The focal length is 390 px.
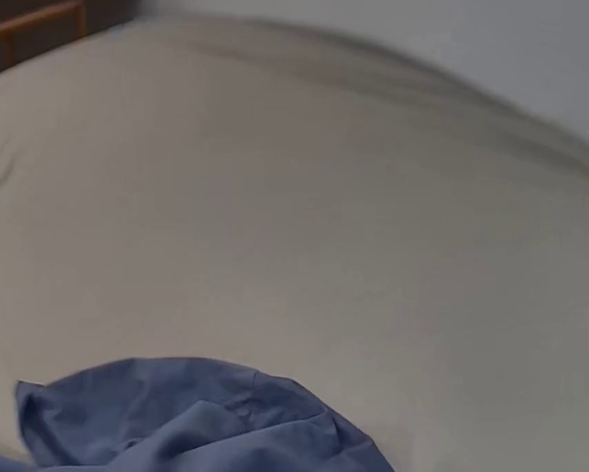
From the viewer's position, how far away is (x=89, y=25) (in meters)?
1.269

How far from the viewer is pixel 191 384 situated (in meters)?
0.264

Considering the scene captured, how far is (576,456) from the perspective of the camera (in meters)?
0.231

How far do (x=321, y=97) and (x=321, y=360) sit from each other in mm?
543

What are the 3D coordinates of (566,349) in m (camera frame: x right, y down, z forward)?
(0.276, 0.108, 0.317)

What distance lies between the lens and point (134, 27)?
3.654 feet

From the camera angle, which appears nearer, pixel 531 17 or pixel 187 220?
pixel 187 220

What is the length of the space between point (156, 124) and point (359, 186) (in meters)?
0.335

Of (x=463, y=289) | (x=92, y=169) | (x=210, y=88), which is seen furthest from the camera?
(x=210, y=88)

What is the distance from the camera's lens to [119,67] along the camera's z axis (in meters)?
0.806

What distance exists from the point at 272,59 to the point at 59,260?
0.675 metres

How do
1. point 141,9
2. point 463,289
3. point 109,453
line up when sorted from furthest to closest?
point 141,9
point 463,289
point 109,453

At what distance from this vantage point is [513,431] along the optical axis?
0.830 ft

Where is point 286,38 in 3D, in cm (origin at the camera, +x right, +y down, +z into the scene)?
(-3.8, -54.8, 101.1)

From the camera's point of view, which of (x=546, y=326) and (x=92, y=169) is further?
(x=92, y=169)

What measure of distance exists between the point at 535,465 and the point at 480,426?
0.192ft

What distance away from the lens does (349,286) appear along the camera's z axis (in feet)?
1.186

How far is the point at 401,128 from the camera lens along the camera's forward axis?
0.642 m

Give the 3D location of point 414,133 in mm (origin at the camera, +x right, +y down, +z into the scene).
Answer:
(198, -180, 635)

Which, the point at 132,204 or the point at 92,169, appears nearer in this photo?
the point at 132,204

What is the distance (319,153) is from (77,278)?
348 mm

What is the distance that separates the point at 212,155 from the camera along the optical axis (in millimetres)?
519

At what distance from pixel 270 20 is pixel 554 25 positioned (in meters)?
0.814
